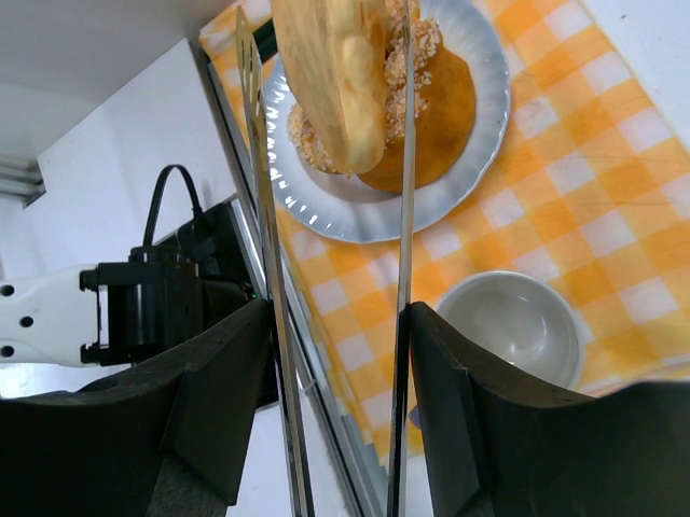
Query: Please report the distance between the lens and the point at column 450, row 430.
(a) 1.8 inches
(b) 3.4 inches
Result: b
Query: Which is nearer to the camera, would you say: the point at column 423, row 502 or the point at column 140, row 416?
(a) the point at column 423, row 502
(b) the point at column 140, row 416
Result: b
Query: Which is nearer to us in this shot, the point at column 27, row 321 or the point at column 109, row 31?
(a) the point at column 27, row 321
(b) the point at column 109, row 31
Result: a
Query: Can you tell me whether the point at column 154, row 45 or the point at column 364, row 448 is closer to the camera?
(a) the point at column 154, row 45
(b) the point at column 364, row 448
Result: b
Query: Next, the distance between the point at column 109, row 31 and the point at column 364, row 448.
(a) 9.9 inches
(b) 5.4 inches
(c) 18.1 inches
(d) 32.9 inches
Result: c
